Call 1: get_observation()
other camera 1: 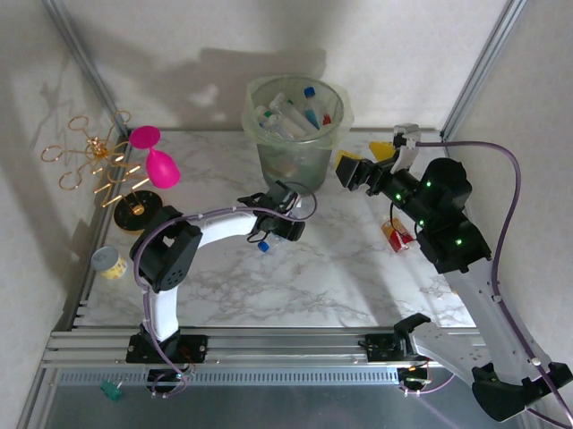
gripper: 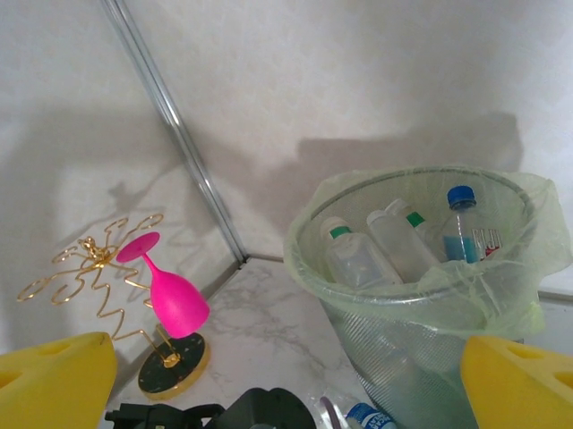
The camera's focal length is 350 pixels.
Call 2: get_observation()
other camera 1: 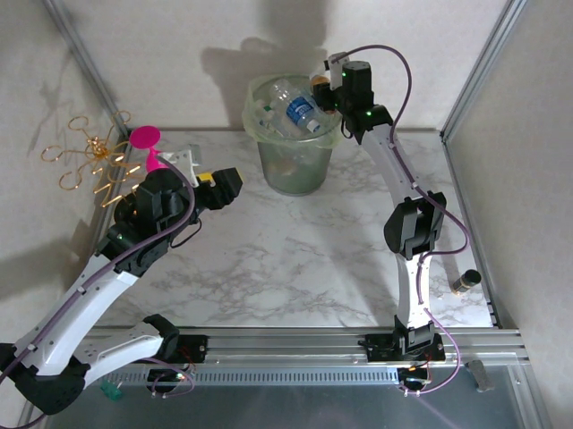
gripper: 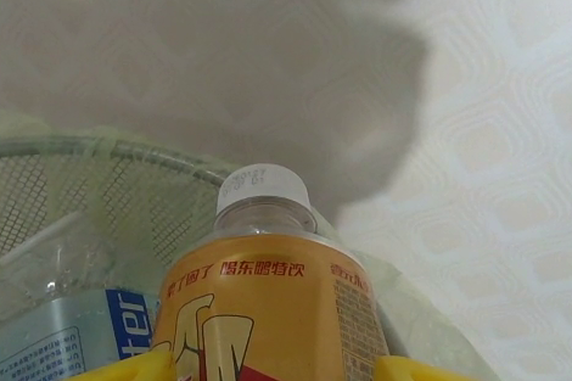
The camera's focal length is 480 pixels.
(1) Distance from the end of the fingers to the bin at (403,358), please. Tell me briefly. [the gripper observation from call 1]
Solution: It's 320 mm.
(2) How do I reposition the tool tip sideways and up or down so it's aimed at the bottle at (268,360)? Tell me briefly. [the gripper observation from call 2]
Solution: You'd go 2 mm left and 3 mm up.
